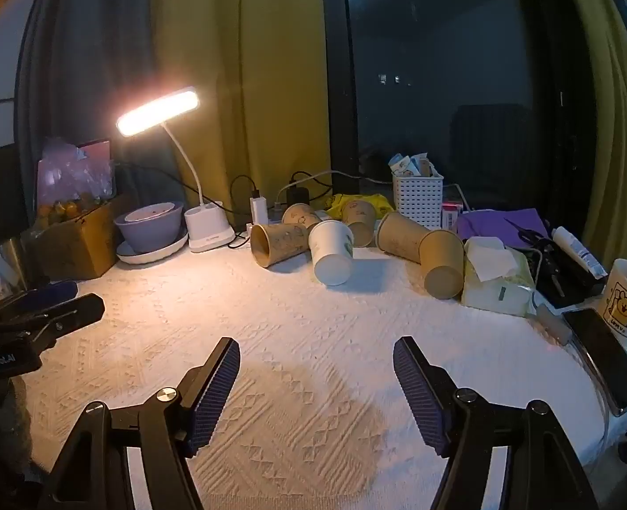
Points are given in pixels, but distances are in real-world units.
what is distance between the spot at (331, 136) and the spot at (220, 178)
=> My estimate is 26.0 cm.
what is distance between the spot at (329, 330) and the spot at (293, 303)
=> My estimate is 7.1 cm.
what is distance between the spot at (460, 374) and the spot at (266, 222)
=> My estimate is 45.0 cm.
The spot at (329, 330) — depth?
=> 29.3 cm, roughly.
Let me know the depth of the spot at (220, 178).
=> Approximately 54.5 cm.
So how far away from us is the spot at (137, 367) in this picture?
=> Somewhere near 23.9 cm.
